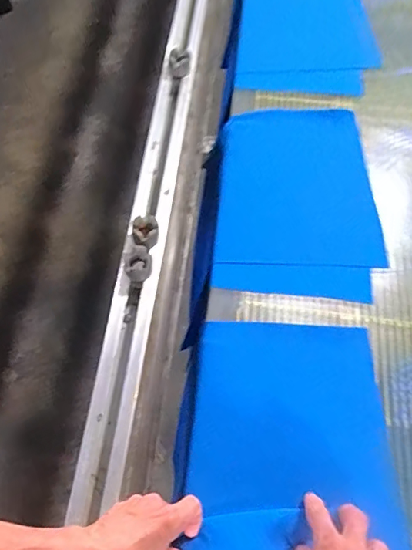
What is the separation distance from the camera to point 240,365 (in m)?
0.591

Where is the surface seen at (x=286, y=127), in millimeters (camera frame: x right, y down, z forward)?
(115, -218, 776)

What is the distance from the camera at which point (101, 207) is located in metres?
1.586

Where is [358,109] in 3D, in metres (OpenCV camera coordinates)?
(0.229, -0.251, 0.815)

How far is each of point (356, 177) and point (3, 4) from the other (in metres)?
1.351

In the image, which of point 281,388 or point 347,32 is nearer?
point 281,388

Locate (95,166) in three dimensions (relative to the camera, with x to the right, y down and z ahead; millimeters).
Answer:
(-393, -372, 1652)

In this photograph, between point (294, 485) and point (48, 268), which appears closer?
point (294, 485)

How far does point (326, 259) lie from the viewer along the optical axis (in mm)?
671

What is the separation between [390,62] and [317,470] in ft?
2.261

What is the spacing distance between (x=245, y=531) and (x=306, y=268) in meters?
0.343

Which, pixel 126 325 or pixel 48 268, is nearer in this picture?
pixel 126 325

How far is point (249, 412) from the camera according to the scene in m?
0.571

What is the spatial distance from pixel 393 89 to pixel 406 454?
1.904 ft

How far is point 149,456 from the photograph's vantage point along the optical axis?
51.2cm

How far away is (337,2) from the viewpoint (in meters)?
0.945

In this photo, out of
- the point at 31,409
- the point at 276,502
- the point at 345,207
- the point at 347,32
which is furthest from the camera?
the point at 31,409

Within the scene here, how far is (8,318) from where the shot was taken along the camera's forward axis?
4.530 feet

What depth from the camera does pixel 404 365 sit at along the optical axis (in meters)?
0.603

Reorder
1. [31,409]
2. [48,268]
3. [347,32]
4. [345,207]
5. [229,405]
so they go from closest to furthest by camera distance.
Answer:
[229,405] → [345,207] → [347,32] → [31,409] → [48,268]

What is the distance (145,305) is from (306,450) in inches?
10.14

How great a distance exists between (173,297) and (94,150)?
122.0 cm

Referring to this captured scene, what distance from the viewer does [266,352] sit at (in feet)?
1.966
